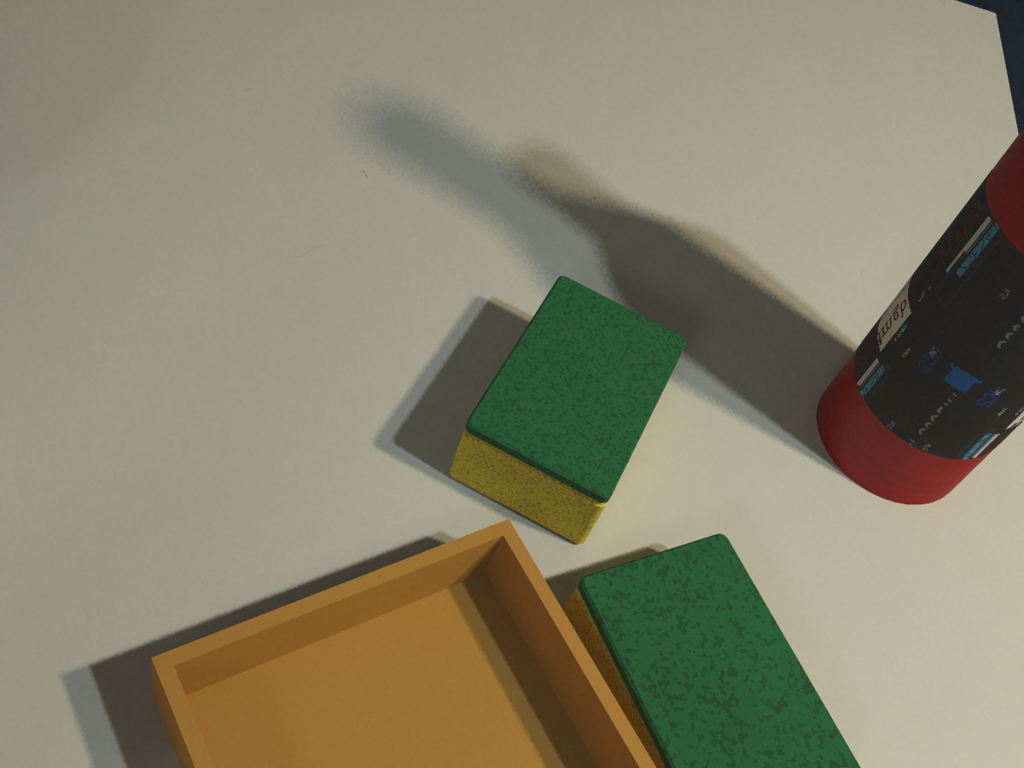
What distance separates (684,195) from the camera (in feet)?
2.068

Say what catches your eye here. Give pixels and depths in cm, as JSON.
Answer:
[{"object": "sponge", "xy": [567, 409], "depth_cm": 46.9}]

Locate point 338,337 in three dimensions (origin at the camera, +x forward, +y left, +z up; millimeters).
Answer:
(515, 79, 21)

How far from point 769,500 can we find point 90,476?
29.2 centimetres

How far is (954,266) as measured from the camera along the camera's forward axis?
1.484 feet

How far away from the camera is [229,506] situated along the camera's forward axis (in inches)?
17.79

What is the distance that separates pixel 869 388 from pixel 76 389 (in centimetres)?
34.2

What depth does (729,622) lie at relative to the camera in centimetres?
43.8

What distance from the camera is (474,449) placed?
46.2 cm

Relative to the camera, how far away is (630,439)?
0.467 meters

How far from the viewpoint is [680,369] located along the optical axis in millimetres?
552

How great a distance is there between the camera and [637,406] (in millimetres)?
478

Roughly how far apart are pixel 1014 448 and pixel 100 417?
43.5 cm

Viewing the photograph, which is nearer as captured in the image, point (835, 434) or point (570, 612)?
point (570, 612)

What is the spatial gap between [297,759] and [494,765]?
71 mm

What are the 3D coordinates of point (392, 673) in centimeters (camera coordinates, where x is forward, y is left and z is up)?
(42.3, 4.4, -10.8)

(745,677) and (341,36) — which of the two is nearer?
(745,677)

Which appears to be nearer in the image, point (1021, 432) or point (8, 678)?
point (8, 678)
